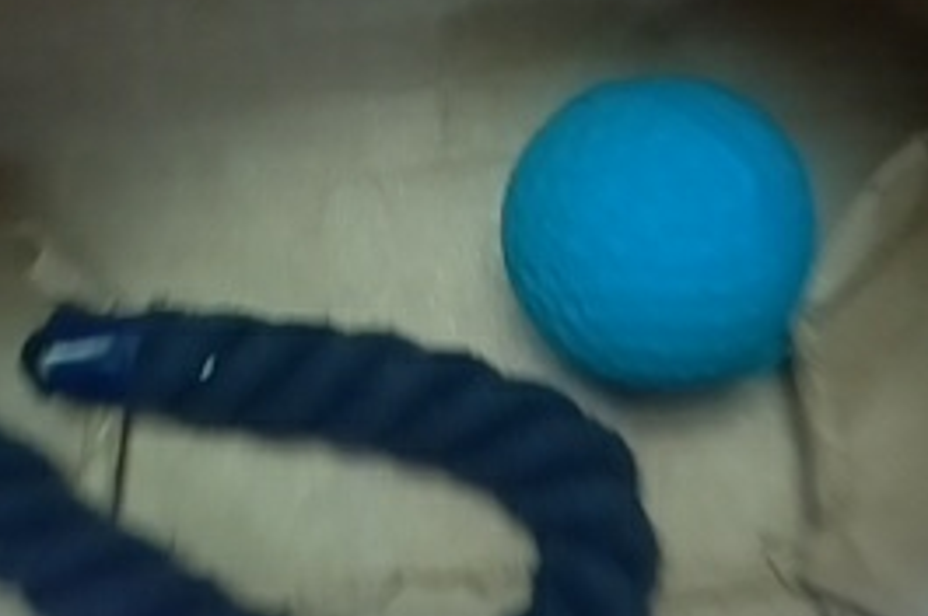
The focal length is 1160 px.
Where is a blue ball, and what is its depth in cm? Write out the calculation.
Location: (656, 201)
Edges: (502, 234), (814, 234)
Size in the image = 814 - 502 = 312 px
Actual size ~ 3.9 cm
Depth = focal length * actual size / size in the image = 1160 * 3.9 / 312 = 14.5 cm
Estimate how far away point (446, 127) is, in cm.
17.3
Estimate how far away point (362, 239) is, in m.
0.171
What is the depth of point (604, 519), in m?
0.155
